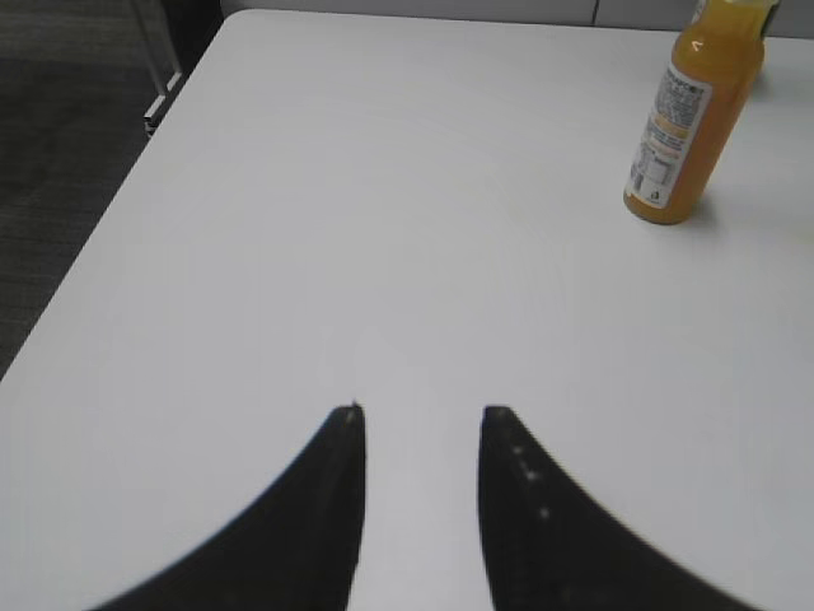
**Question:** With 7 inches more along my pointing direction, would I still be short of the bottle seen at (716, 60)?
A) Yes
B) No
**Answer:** A) Yes

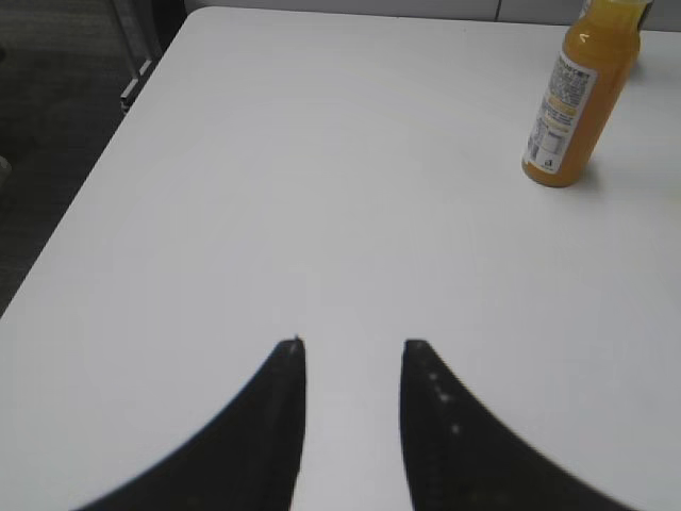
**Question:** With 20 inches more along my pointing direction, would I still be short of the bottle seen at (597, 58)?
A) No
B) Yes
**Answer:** A) No

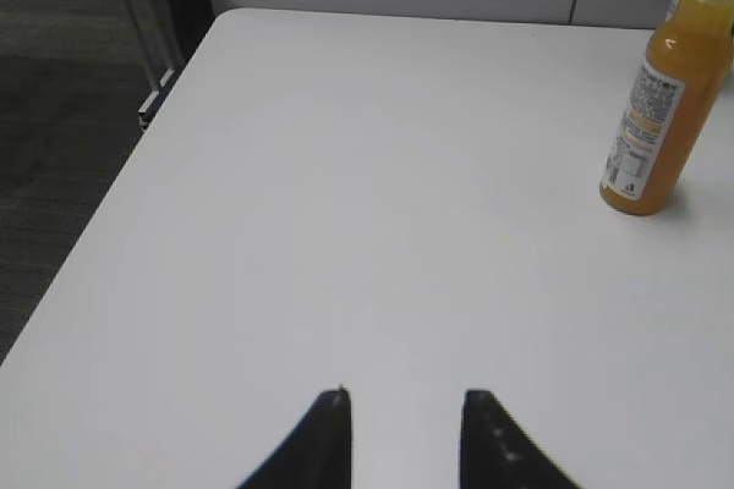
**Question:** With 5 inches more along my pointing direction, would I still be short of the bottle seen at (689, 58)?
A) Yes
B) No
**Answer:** A) Yes

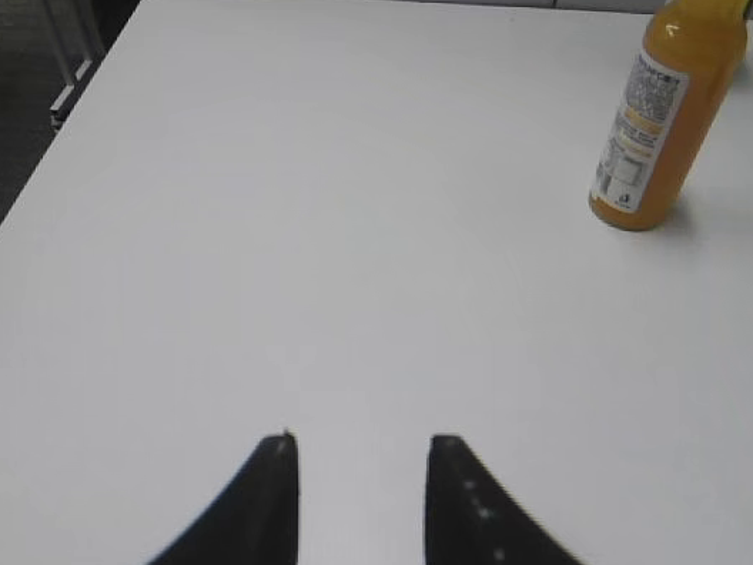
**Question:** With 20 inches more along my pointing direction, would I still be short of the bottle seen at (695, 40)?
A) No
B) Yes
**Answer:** A) No

